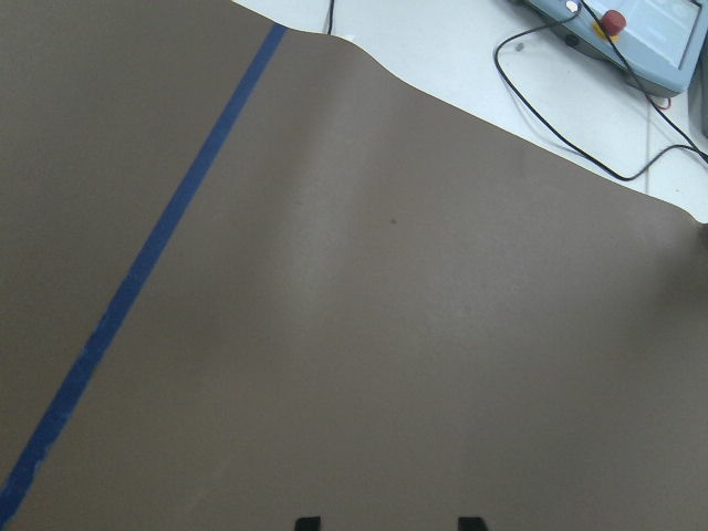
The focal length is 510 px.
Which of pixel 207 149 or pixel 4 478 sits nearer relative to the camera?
pixel 4 478

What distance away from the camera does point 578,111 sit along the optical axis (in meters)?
0.593

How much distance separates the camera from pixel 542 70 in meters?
0.602

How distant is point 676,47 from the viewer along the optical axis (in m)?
0.650

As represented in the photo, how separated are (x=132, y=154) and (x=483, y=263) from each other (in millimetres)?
224

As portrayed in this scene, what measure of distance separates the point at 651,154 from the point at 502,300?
1.322 feet

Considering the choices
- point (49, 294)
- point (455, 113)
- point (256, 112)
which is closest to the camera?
point (49, 294)

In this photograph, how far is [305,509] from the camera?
0.246 metres

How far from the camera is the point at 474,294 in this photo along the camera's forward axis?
0.324 meters

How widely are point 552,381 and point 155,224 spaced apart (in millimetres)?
251

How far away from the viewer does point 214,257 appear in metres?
0.282

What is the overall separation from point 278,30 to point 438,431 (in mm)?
287

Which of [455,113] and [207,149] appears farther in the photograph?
[455,113]

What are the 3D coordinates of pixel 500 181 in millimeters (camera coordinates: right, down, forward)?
(105, -62, 369)

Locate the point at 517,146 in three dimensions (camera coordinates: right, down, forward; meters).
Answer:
(0.123, -0.092, 0.388)

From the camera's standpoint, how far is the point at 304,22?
1.699ft

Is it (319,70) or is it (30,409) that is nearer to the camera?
(30,409)

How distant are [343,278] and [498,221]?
0.123 meters

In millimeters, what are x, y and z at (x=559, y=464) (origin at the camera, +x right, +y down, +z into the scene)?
(118, 112, 295)

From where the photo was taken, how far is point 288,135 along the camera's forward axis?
1.078 feet

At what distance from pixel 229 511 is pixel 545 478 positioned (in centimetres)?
17.4

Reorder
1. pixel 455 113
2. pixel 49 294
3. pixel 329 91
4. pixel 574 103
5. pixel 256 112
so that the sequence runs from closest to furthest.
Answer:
pixel 49 294, pixel 256 112, pixel 329 91, pixel 455 113, pixel 574 103

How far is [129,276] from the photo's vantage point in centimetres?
26.5
